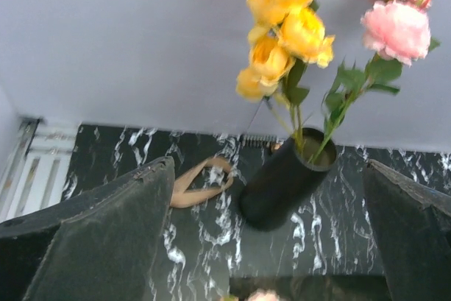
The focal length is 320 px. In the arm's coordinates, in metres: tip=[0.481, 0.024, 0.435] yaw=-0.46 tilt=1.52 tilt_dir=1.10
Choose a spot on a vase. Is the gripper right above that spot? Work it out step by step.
Vase: at (287, 179)
Going straight down, the gripper lands at: (175, 299)
Error right in the image ~ 0.113 m
Error up in the image ~ 0.133 m
Image right, in the arm's axes = (cos(yaw), sin(yaw)) = (cos(-0.46), sin(-0.46)) = (0.896, -0.444)
Image up, in the arm's axes = (-sin(yaw), cos(yaw)) = (0.444, 0.896)
Move = error right * image right + error up * image up = 0.113 * (0.896, -0.444) + 0.133 * (0.444, 0.896) = (0.160, 0.069) m
Target = tip + move = (0.481, 0.024) + (0.160, 0.069) = (0.641, 0.093) m
Distance to move = sqrt(0.160**2 + 0.069**2) = 0.174 m
Lined up (within 0.02 m)? 0.174 >= 0.02, so no
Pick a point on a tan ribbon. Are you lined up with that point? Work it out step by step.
Tan ribbon: at (185, 198)
Going straight down, the gripper lands at: (175, 299)
Error right in the image ~ -0.012 m (measured in the arm's xy plane; from this camera angle, the point appears right of the landing spot)
Error up in the image ~ 0.155 m
Image right, in the arm's axes = (cos(yaw), sin(yaw)) = (cos(-0.46), sin(-0.46)) = (0.896, -0.444)
Image up, in the arm's axes = (-sin(yaw), cos(yaw)) = (0.444, 0.896)
Move = error right * image right + error up * image up = -0.012 * (0.896, -0.444) + 0.155 * (0.444, 0.896) = (0.058, 0.144) m
Target = tip + move = (0.481, 0.024) + (0.058, 0.144) = (0.539, 0.168) m
Distance to move = sqrt(0.058**2 + 0.144**2) = 0.155 m
Lined up (within 0.02 m)? 0.155 >= 0.02, so no
